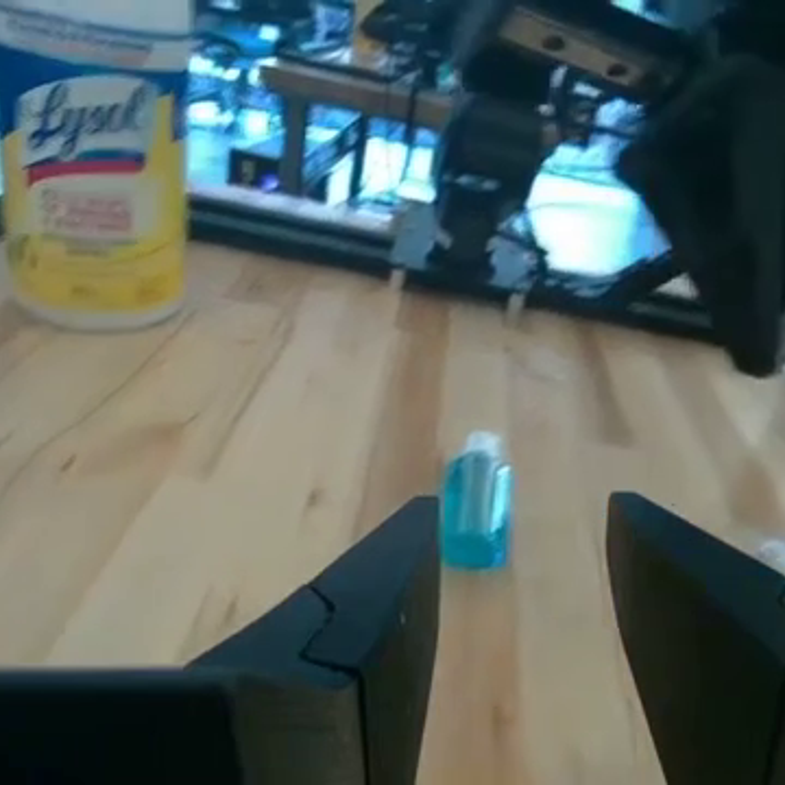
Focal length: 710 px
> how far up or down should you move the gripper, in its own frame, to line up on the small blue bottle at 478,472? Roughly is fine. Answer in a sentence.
The TCP, moving up or down in the tool frame to center on the small blue bottle at 478,472, needs to go 11 cm down.
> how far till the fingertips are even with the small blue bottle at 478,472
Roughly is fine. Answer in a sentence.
For the fingertips to be even with the small blue bottle at 478,472, the arm must advance 24 cm.
